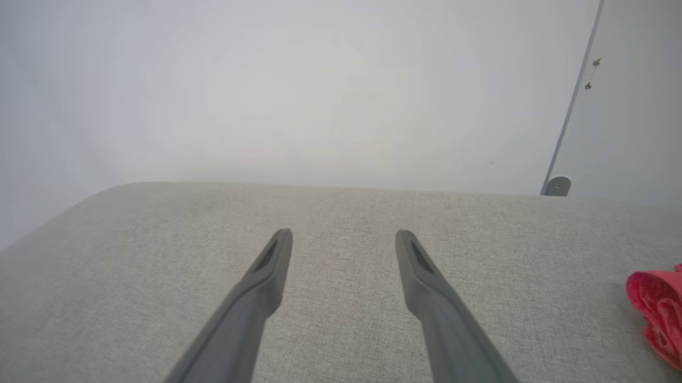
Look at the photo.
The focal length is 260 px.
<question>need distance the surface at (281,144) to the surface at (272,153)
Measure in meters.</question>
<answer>Roughly 0.038 meters.</answer>
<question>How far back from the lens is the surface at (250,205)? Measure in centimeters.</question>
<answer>The surface at (250,205) sits about 39.0 centimeters away.</answer>
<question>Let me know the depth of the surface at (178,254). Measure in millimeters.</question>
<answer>Roughly 313 millimeters.</answer>
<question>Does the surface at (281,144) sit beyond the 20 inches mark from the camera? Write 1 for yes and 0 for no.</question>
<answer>1</answer>
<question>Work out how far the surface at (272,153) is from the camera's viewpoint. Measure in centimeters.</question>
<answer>Its depth is about 64.4 centimeters.</answer>
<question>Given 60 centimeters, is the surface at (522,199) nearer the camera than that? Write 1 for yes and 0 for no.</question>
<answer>1</answer>
